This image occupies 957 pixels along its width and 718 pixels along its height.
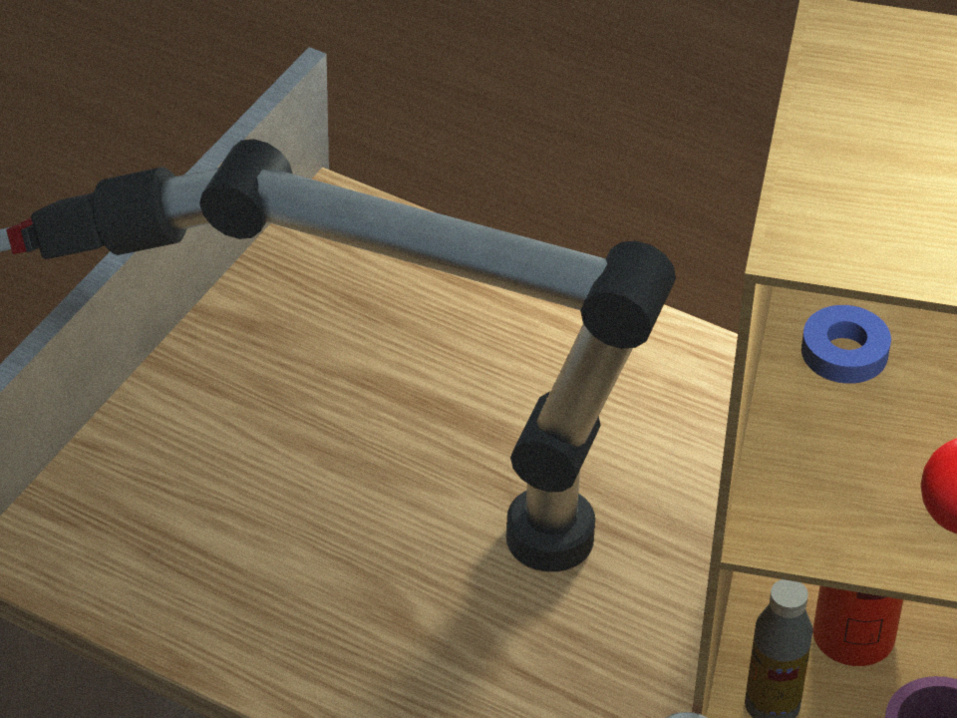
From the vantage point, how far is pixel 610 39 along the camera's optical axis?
13.229ft

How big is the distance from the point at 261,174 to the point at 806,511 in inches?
22.89

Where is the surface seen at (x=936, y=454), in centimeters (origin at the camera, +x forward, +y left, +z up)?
(212.7, -34.0, -7.1)

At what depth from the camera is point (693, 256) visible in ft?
12.213

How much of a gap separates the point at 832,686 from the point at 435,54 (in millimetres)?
1770

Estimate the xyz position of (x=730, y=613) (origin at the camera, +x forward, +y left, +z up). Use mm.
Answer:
(2469, -217, -220)

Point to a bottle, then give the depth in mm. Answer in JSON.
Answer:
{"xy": [780, 653], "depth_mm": 2318}

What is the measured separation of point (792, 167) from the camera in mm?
1991

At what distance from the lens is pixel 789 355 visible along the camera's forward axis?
2.276m

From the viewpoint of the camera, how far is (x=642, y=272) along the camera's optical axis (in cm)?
226.9

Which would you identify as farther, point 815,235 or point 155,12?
point 155,12

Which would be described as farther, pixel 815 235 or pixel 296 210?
pixel 296 210

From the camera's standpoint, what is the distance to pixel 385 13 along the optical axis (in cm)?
406.2

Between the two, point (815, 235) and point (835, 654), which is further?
point (835, 654)

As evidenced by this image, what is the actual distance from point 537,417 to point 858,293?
22.30 inches

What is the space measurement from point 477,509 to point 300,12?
5.399 feet

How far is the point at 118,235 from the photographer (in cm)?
247.0

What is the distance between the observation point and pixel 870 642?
2.403 metres
